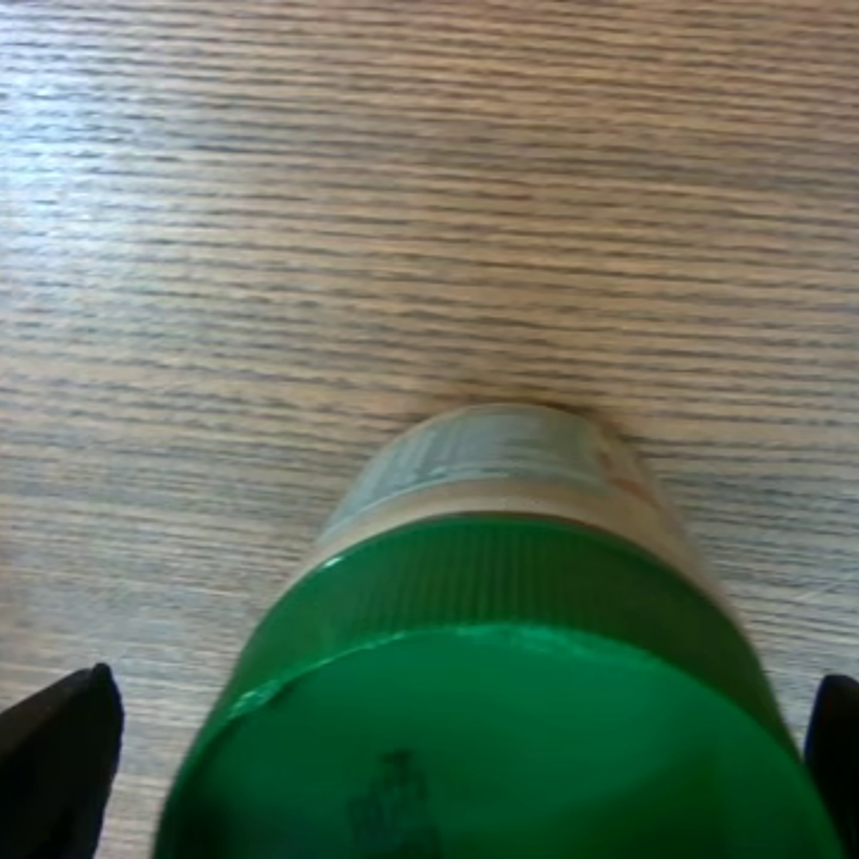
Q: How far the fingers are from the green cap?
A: About 3.4 cm.
